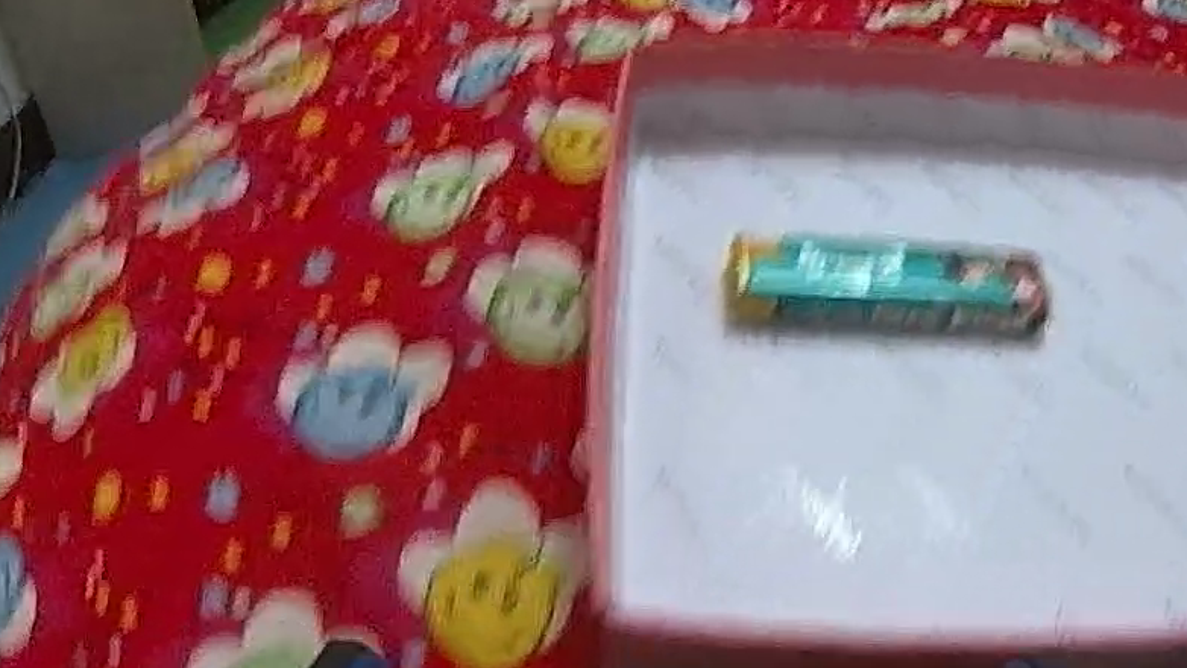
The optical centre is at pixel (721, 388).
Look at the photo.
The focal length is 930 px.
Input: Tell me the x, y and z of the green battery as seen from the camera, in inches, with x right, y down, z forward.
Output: 0.9, -1.2, 8.5
